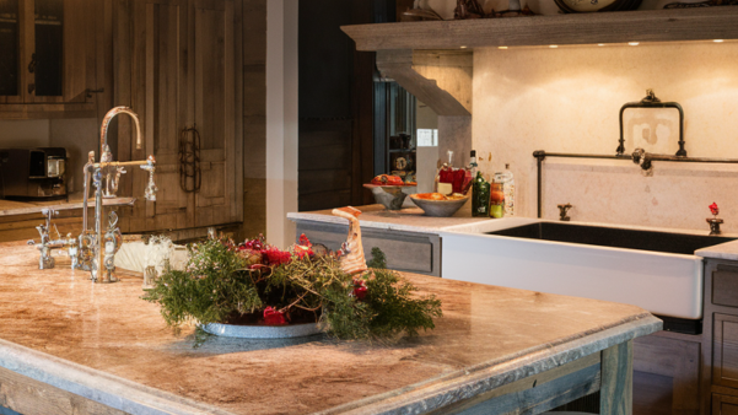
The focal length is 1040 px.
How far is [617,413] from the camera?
277cm

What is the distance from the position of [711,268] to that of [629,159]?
1011mm

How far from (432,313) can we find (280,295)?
35cm

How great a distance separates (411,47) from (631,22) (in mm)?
1115

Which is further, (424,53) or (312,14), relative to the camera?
(312,14)

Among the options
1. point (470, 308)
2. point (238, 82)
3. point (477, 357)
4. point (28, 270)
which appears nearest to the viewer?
point (477, 357)

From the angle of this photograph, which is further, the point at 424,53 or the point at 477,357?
the point at 424,53

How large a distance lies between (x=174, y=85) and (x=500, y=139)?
2.12 meters

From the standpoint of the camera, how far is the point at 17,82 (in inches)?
216

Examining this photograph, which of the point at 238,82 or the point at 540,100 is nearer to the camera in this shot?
the point at 540,100

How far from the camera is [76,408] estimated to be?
2.27m

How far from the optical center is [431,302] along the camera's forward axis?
2395 millimetres

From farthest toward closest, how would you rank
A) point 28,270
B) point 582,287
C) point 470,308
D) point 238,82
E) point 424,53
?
point 238,82 > point 424,53 > point 582,287 > point 28,270 > point 470,308

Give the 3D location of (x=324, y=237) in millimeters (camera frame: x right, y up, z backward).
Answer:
(-217, -147, -5062)

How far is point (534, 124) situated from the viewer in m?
5.03

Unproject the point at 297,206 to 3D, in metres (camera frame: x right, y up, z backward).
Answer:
(-0.46, 0.00, -6.62)

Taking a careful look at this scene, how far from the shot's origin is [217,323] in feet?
7.82

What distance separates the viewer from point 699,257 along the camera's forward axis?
3826 millimetres

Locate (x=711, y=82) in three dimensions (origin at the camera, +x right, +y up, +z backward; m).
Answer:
(1.46, 0.53, -4.46)

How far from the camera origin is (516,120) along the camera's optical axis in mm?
5086

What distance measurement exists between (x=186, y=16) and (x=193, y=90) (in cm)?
44

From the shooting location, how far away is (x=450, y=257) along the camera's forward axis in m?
4.56

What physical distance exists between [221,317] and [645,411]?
2.31m
